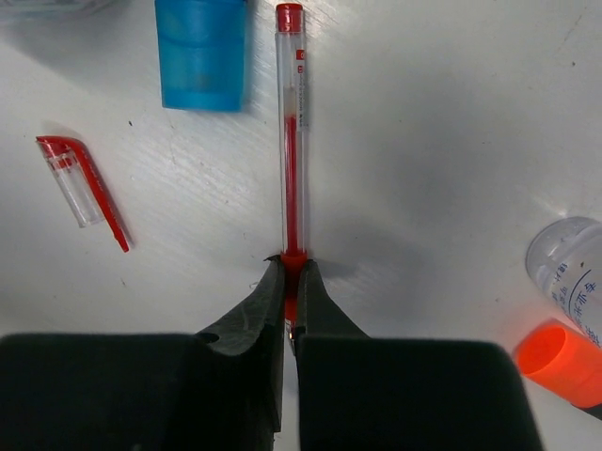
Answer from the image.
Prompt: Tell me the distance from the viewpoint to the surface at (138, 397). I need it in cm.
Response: 3.0 cm

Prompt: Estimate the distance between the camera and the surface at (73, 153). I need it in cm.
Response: 13.5 cm

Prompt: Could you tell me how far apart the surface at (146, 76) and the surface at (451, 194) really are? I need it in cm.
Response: 11.5 cm

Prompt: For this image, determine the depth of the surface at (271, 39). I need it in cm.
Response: 11.8 cm

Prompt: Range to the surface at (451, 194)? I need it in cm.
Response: 13.4 cm

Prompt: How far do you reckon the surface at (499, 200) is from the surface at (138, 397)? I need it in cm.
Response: 13.5 cm

